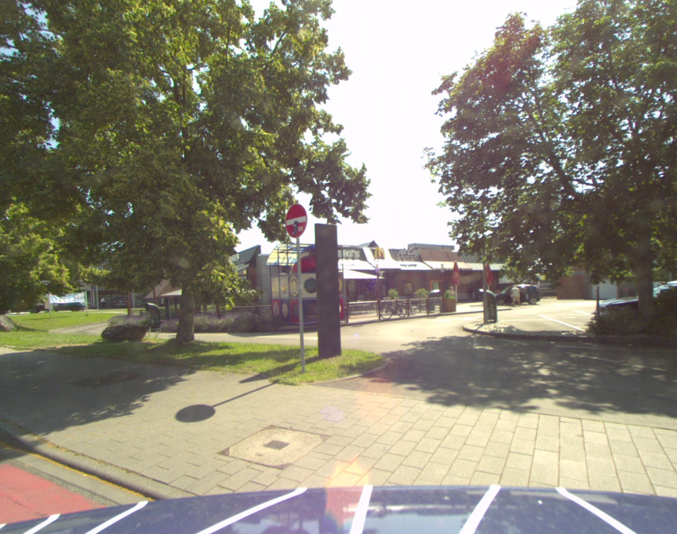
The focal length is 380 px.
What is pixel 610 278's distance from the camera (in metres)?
11.2

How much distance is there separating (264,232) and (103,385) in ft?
19.6

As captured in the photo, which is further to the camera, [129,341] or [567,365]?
[129,341]

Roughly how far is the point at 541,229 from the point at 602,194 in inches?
76.9

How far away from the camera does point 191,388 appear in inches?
242

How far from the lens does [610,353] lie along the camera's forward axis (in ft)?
28.9

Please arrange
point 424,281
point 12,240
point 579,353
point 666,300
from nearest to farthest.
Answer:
point 579,353, point 666,300, point 12,240, point 424,281

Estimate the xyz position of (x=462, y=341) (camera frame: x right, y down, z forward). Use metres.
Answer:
(4.06, 2.41, 11.66)

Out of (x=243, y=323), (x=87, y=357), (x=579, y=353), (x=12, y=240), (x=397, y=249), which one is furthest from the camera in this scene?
(x=397, y=249)

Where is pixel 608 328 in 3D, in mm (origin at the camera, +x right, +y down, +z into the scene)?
(8306, 1876, 10693)

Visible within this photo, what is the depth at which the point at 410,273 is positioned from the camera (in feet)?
115

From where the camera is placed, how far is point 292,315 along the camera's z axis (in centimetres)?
1856

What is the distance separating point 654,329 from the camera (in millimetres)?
9849

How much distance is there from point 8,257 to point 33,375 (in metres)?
15.0

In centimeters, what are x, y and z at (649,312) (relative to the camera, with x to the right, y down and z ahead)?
(933, 134, 1039)

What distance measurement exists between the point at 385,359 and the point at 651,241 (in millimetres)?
8858

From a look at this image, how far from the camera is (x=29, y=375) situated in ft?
25.9

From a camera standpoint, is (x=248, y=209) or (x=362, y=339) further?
(x=362, y=339)

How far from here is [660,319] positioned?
9.94 metres

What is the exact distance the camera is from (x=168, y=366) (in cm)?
789

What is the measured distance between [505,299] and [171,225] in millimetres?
29144

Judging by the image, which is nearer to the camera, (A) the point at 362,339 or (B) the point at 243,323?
(A) the point at 362,339

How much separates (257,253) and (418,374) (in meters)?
23.4
